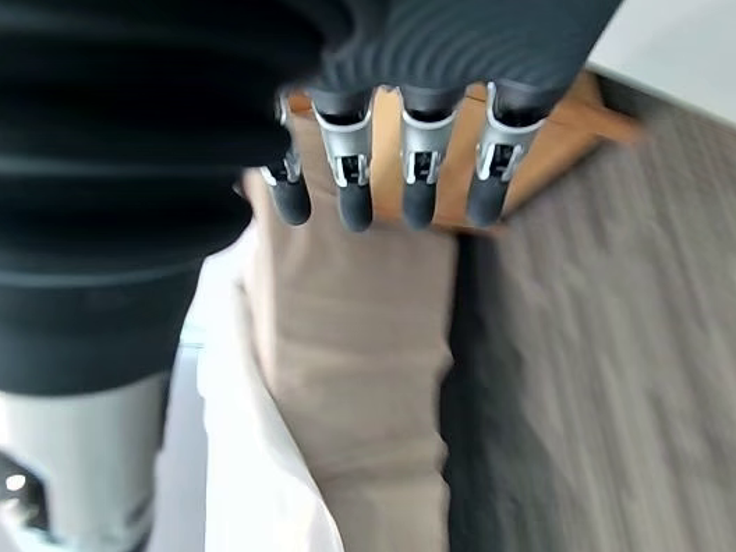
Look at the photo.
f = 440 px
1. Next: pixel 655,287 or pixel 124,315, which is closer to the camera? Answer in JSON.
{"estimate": "pixel 124,315"}
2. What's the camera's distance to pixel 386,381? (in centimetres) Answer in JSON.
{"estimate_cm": 82.9}
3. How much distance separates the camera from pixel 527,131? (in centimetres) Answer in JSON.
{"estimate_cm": 12.8}
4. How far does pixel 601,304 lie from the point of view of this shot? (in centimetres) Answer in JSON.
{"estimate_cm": 76.4}
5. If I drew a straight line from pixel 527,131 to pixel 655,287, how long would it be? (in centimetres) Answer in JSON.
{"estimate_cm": 68.4}
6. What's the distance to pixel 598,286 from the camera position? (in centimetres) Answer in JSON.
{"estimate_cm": 77.2}
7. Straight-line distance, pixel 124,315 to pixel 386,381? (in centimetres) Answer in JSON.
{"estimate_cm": 77.9}
